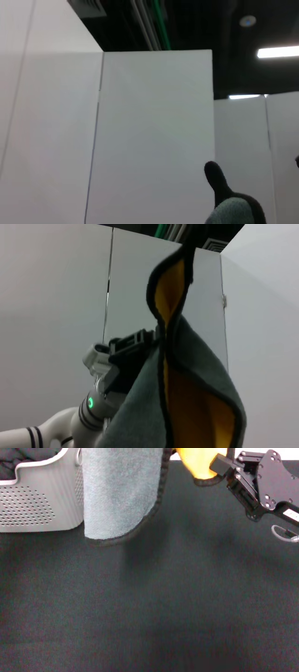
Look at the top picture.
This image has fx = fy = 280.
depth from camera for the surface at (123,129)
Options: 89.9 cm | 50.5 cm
89.9 cm
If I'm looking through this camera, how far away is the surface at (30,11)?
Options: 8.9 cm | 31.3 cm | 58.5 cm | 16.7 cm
58.5 cm
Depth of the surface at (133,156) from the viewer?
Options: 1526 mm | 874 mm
874 mm
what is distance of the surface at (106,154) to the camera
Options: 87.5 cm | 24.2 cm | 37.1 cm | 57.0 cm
87.5 cm
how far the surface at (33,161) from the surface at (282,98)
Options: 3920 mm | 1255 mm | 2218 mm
1255 mm
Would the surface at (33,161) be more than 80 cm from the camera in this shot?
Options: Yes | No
No
